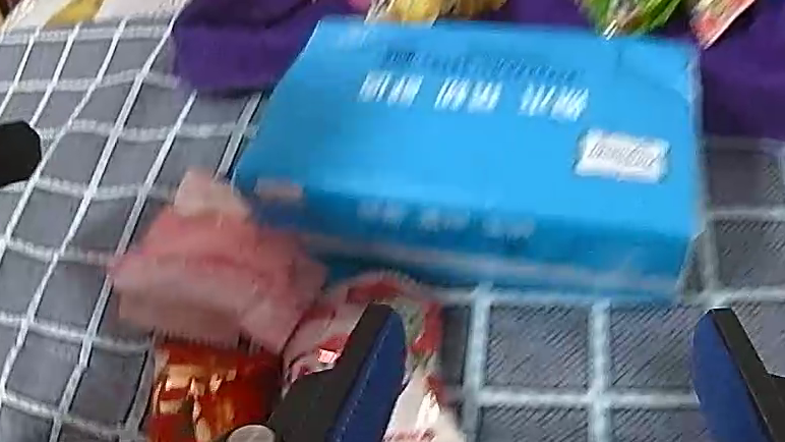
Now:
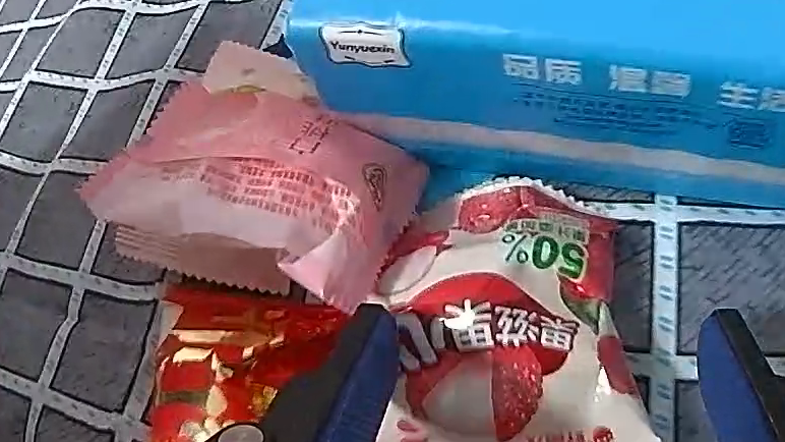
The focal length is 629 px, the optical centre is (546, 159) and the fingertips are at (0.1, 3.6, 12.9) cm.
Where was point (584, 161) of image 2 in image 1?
[427, 261]
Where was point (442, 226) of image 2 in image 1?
[335, 303]
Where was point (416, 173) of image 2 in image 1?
[320, 269]
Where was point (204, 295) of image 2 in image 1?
[182, 347]
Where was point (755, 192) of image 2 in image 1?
[538, 282]
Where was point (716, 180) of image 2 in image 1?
[511, 274]
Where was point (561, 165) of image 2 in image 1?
[413, 264]
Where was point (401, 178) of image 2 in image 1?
[309, 272]
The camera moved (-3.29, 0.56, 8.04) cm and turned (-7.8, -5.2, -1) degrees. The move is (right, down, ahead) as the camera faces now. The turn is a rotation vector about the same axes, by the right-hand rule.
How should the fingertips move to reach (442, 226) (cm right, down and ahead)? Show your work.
In image 1: (335, 303)
Lens distortion: too large to triangulate
Depth ≈ 13.9 cm
Right of the camera = (x − centre x) × depth ÷ focal length = (442 − 546) × 13.9 ÷ 629 = -2.3 cm
Down from the camera = (y − centre y) × depth ÷ focal length = (226 − 159) × 13.9 ÷ 629 = 1.5 cm
Offset = (right, down, depth) − fingertips = (-2.3, 1.5, 13.9) − (0.1, 3.6, 12.9) = (-2.4, -2.1, 1.0) cm
Between the fingers? no
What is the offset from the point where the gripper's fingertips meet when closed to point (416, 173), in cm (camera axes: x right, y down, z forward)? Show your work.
In image 1: (320, 269)
Lens distortion: too large to triangulate
Depth ≈ 15.2 cm
Right of the camera = (x − centre x) × depth ÷ focal length = (416 − 546) × 15.2 ÷ 629 = -3.1 cm
Down from the camera = (y − centre y) × depth ÷ focal length = (173 − 159) × 15.2 ÷ 629 = 0.3 cm
Offset = (right, down, depth) − fingertips = (-3.1, 0.3, 15.2) − (0.1, 3.6, 12.9) = (-3.2, -3.3, 2.3) cm
Between the fingers? no
